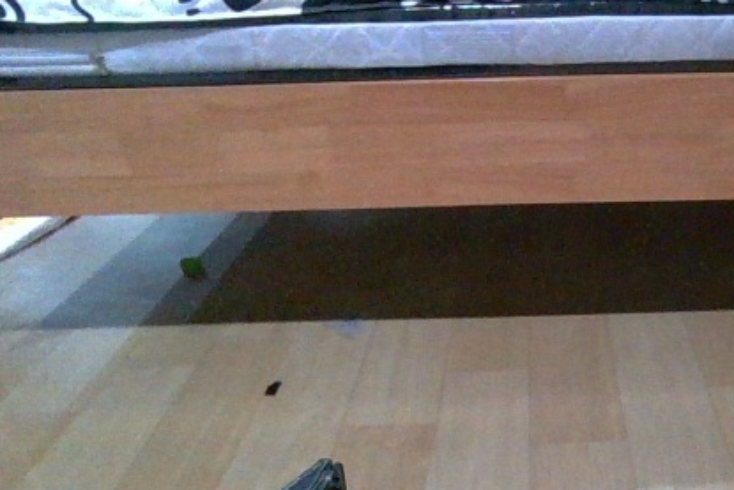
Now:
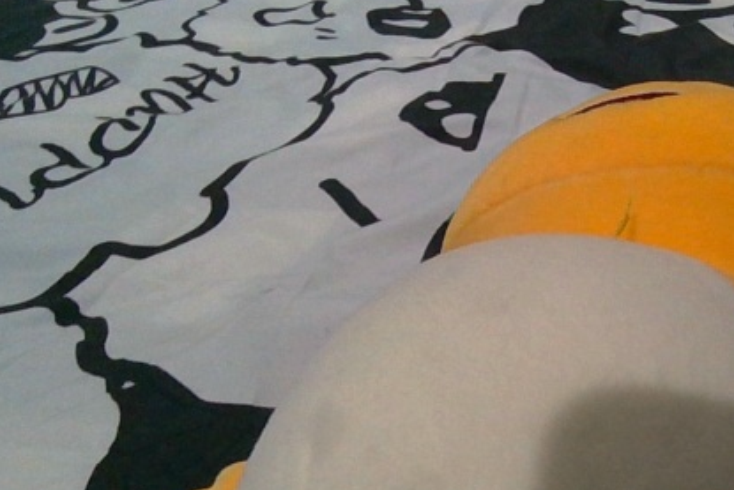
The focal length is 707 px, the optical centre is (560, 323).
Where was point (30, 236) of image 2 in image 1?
out of view
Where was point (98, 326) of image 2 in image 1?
out of view
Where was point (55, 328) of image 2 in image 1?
out of view
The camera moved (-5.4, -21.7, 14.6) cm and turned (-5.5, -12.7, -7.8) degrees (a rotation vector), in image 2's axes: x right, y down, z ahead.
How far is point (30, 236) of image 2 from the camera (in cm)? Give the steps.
Same point in image 1: out of view, so can't triangulate
Depth by eye ≈ 32.0 cm
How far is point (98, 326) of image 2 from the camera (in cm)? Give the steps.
Same point in image 1: out of view, so can't triangulate
Depth by eye ≈ 26.2 cm
